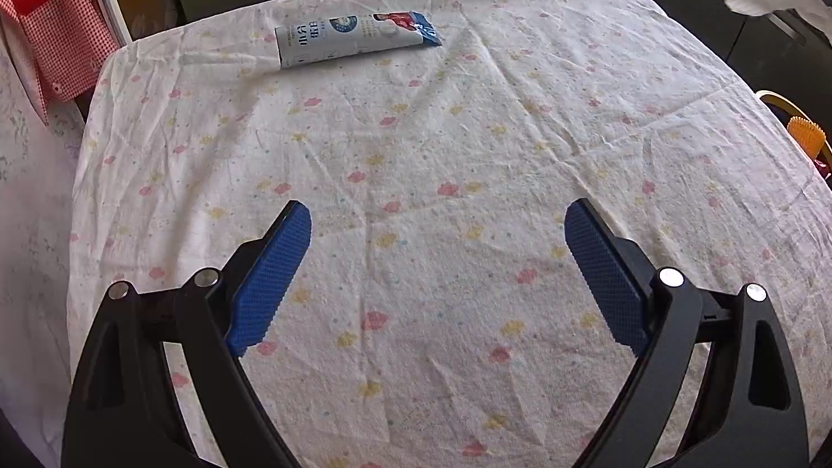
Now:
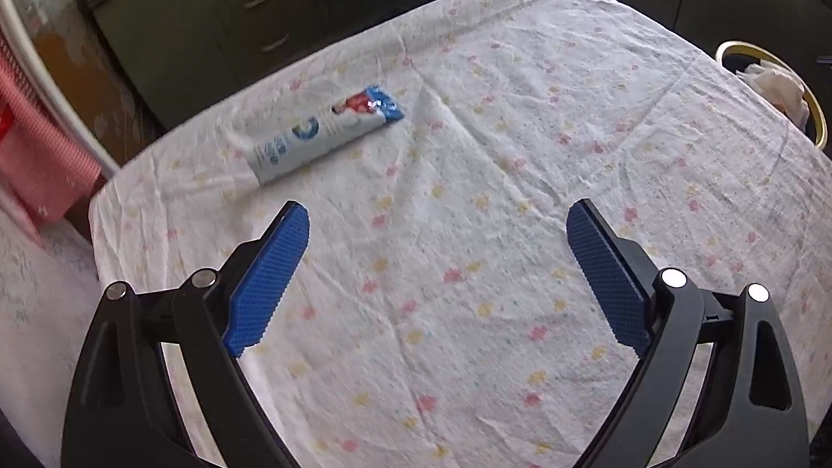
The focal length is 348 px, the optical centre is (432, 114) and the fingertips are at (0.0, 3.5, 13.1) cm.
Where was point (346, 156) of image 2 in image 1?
[374, 62]
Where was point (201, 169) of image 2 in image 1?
[228, 43]
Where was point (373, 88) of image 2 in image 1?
[417, 14]
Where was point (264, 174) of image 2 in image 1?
[289, 54]
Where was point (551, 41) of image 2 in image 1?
[599, 26]
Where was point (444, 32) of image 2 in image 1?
out of view
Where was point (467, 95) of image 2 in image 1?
[507, 43]
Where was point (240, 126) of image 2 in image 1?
[280, 16]
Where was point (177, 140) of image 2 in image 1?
[214, 20]
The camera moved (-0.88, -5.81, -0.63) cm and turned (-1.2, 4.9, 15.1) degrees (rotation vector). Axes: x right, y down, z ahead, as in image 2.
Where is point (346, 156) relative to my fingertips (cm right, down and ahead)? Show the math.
In image 1: (374, 62)
Lens distortion: small
With the camera's turn undone = (374, 62) rotated by (1.2, -4.9, -15.1) degrees = (330, 75)
Disparity in y = 75 - 156 = -81 px
Pixels from centre = 75 - 114 = -39 px
Depth = (focal length · move down - pixels from centre · move ahead) / disparity = (348 · (-5.81) - (-39) · (-0.63)) / (-81) = (-2021.88 - 24.57) / (-81) = -2046.45 / (-81) = 25.3 cm
Right of the camera ≈ -6.4 cm
Down from the camera ≈ 3.1 cm
From the fingertips = (right, down, depth) - fingertips = (-6.4, 3.1, 25.3) - (0.0, 3.5, 13.1) = (-6.4, -0.4, 12.2) cm
Is that point where the fingertips would close? no
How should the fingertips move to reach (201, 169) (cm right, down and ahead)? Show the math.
In image 1: (228, 43)
Lens distortion: too large to triangulate
Estimated depth ≈ 23.0 cm
Right of the camera ≈ -18.4 cm
Down from the camera ≈ 4.4 cm
From the fingertips = (right, down, depth) - fingertips = (-18.4, 4.4, 23.0) - (0.0, 3.5, 13.1) = (-18.4, 0.9, 9.9) cm
Is that point where the fingertips would close? no
